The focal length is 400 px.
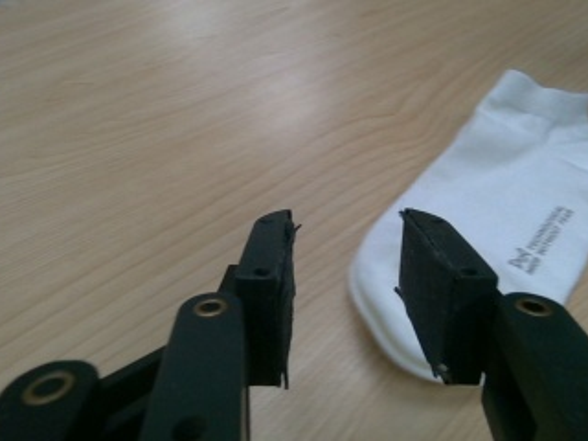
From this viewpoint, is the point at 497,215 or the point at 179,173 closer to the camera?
the point at 497,215

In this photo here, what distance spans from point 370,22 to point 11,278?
0.954 ft

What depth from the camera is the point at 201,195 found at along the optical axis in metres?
0.21

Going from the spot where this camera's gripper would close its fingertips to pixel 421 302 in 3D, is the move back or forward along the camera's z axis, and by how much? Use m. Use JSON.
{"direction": "back", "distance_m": 0.026}

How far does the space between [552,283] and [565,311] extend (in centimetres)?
11.0

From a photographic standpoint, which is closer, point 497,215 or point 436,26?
point 497,215

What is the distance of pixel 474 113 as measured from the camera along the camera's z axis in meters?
0.23

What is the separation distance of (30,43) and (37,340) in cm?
26.4

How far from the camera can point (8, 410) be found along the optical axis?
2.11 inches

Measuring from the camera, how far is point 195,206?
205 millimetres

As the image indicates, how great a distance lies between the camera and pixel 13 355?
0.533 feet

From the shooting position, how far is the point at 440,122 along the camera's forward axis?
0.23m

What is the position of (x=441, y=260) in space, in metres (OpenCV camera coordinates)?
(0.029, 0.008, 0.077)

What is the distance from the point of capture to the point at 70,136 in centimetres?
24.4

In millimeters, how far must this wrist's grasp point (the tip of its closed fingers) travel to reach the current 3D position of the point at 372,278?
56

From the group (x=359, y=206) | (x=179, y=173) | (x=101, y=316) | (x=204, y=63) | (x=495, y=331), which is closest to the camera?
(x=495, y=331)

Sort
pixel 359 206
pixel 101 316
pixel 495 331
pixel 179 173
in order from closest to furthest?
pixel 495 331
pixel 101 316
pixel 359 206
pixel 179 173

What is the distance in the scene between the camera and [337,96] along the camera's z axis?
254 mm

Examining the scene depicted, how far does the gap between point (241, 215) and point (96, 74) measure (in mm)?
175

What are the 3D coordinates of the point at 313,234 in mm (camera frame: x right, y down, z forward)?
(9, 7, 190)

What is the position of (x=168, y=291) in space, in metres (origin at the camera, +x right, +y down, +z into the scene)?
(-0.055, 0.031, 0.176)

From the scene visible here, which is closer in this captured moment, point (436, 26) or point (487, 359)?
point (487, 359)

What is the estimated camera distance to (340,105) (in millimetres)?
249

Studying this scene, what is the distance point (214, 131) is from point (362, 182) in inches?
3.77

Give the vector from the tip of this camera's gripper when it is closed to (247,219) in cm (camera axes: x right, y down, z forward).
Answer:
(-3.7, -0.7, 8.6)

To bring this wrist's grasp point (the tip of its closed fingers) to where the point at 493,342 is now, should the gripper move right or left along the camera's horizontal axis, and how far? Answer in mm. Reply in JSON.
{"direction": "right", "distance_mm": 22}
